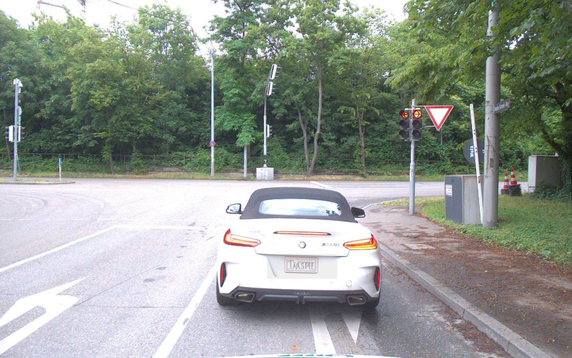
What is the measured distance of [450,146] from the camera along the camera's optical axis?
137 feet

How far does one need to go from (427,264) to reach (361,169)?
3355cm

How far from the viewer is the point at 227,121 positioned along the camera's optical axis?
4061 centimetres

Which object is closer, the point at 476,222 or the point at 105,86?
the point at 476,222

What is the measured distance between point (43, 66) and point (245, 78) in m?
15.8

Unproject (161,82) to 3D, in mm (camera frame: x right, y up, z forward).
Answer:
(-10652, 7371, 39728)

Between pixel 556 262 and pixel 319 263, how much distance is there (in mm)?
4878

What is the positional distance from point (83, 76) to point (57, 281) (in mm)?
33833

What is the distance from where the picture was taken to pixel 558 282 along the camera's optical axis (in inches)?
250

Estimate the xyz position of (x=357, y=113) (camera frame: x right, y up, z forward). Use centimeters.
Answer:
(562, 499, 4027)

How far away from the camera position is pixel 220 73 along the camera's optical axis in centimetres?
4071

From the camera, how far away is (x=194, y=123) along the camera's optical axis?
4192 cm

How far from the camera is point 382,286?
4835mm

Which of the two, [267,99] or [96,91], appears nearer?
[96,91]

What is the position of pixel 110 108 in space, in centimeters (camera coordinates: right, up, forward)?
(-1419, 508, 3796)

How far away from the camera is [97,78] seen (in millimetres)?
36317

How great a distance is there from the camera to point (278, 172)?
40.9 m

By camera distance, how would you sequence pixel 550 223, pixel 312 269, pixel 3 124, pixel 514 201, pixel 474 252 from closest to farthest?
pixel 312 269, pixel 474 252, pixel 550 223, pixel 514 201, pixel 3 124

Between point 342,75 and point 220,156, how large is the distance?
12.2 meters

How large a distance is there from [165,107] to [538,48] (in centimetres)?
4310

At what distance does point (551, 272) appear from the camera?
693cm

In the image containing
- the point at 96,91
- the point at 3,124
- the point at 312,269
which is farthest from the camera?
the point at 3,124

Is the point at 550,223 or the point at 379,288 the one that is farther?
the point at 550,223
